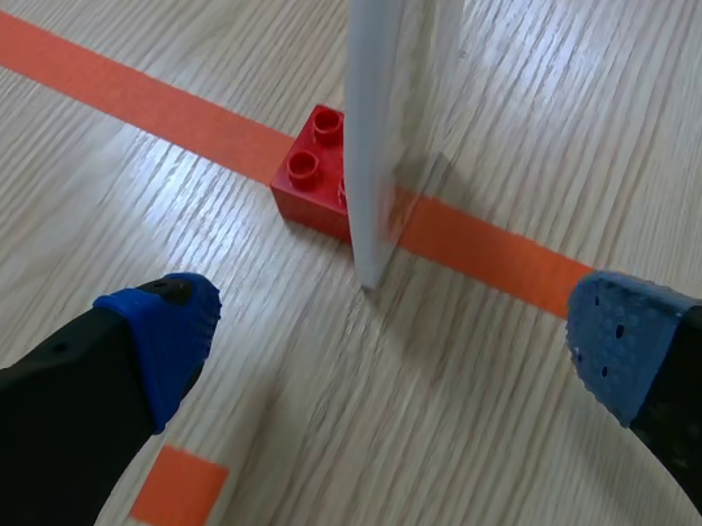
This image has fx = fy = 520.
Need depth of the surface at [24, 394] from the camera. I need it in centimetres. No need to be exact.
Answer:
about 7 centimetres
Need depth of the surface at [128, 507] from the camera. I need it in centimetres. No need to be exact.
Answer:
about 13 centimetres
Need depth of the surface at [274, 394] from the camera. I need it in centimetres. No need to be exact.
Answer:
about 14 centimetres
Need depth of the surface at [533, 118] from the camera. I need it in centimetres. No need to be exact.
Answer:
about 18 centimetres
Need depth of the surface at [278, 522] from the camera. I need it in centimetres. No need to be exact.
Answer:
about 13 centimetres
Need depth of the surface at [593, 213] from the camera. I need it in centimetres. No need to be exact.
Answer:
about 16 centimetres
